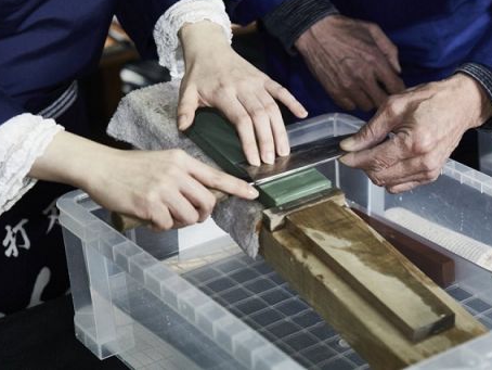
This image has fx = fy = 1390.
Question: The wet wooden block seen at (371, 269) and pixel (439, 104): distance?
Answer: 30 centimeters

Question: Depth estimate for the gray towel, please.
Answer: 147 centimeters

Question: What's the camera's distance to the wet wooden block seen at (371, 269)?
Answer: 124 centimeters

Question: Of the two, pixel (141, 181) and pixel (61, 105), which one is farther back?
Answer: Pixel (61, 105)

